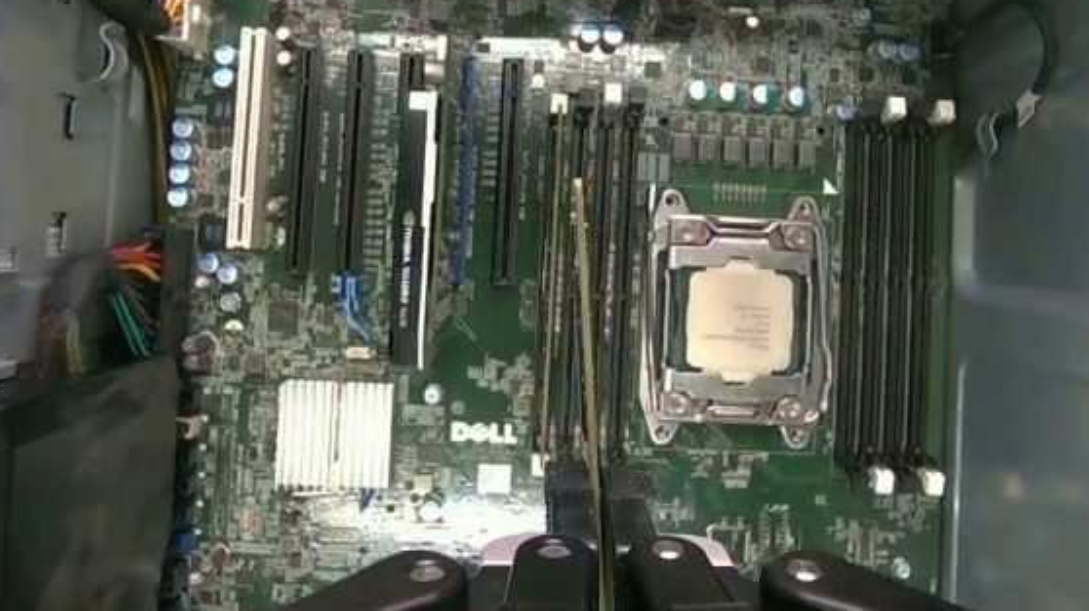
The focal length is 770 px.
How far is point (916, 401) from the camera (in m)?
0.32
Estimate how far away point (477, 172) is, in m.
0.32
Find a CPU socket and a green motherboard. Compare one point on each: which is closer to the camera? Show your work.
CPU socket: at (734, 309), depth ≈ 30.9 cm
Green motherboard: at (401, 268), depth ≈ 24.3 cm
Comparison: 24.3 < 30.9
Answer: green motherboard
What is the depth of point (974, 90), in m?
0.31
